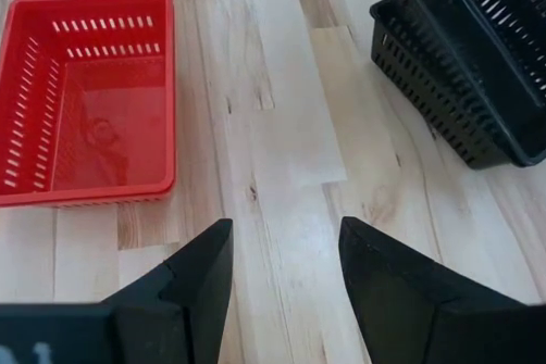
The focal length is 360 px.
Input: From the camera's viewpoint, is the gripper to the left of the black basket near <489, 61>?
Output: yes
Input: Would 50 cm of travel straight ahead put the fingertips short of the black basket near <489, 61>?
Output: no
